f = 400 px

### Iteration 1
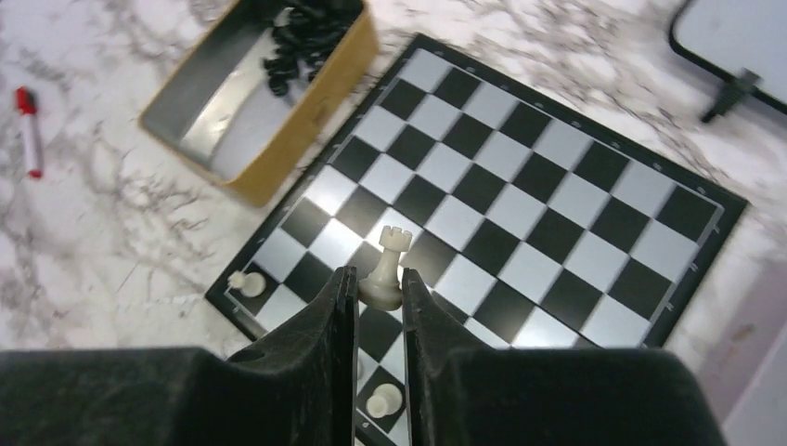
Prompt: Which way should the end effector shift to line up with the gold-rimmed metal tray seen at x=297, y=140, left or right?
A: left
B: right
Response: A

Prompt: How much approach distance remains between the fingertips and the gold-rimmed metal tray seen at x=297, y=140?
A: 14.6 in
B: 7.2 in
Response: B


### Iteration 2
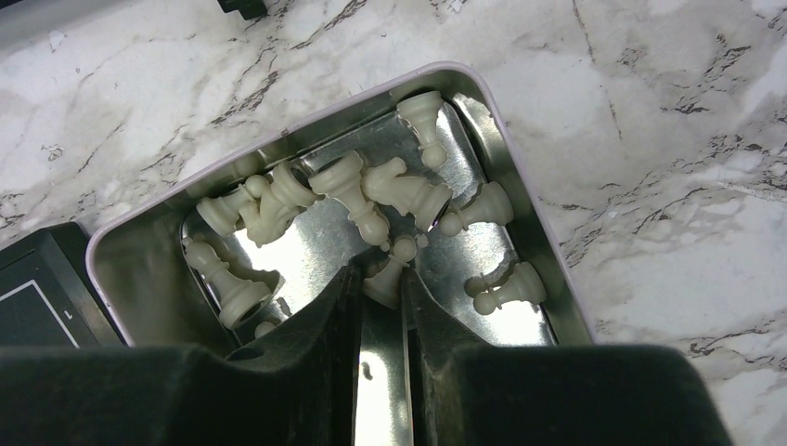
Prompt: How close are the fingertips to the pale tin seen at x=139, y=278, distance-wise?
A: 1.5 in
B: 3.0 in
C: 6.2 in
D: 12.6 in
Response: B

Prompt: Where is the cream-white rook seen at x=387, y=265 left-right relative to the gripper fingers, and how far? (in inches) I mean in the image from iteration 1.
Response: 0.1 in right.

